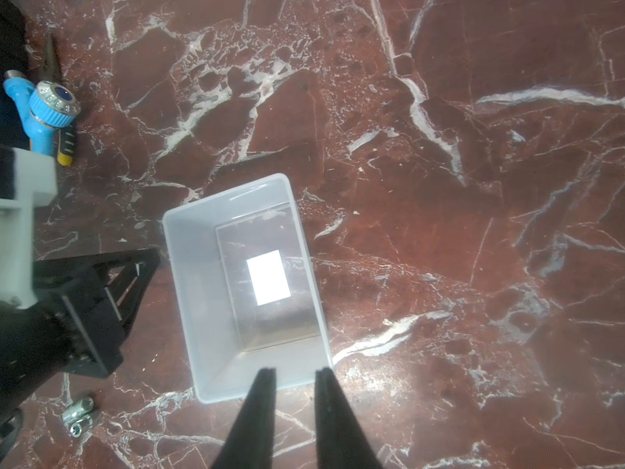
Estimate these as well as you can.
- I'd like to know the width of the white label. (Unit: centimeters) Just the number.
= 3.6
